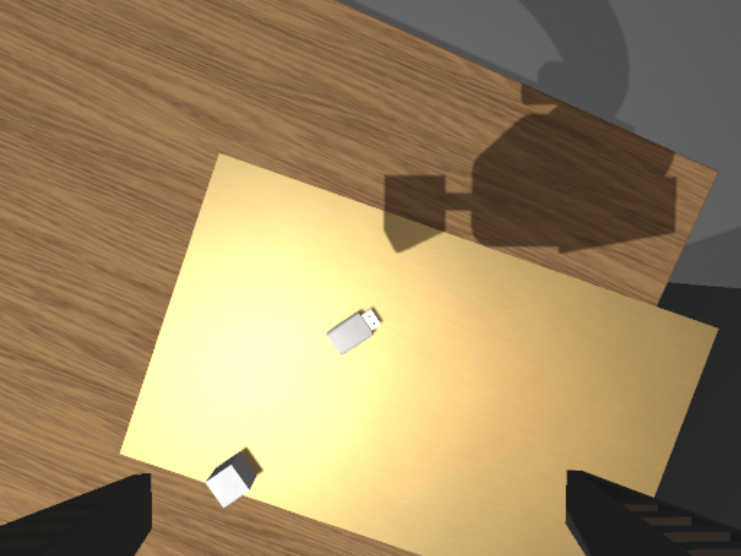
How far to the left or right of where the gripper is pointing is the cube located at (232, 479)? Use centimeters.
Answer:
The left/right displacement of the cube located at (232, 479) relative to the tool tip is 9.4 centimeters left.
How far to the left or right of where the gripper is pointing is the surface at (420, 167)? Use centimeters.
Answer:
The left/right displacement of the surface at (420, 167) relative to the tool tip is 4.5 centimeters right.
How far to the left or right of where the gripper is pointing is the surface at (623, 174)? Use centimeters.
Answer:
The left/right displacement of the surface at (623, 174) relative to the tool tip is 19.9 centimeters right.
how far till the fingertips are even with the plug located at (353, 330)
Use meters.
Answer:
Depth-wise, along the approach, the plug located at (353, 330) lies in front of the fingers by 0.233 meters.
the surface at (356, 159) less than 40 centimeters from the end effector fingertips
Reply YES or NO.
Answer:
YES.
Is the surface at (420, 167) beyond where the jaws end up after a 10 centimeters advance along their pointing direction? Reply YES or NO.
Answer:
YES.
